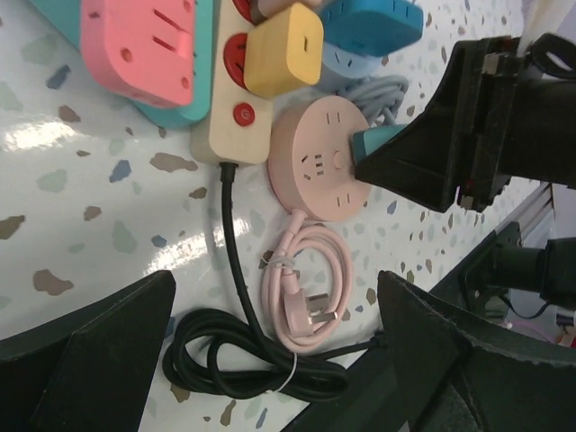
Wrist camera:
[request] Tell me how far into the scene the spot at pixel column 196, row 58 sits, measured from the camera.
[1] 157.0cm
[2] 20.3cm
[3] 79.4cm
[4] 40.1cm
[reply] 2
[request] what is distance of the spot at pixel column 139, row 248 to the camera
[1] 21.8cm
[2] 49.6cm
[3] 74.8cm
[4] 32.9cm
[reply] 1
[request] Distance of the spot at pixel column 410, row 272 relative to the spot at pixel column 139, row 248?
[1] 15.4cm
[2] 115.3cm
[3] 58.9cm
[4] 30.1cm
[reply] 4
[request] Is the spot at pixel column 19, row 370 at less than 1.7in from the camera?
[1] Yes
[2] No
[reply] 2
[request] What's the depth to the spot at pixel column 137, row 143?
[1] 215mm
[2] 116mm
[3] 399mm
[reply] 1
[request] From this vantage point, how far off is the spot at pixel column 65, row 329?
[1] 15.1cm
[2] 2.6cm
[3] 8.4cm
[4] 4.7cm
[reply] 3
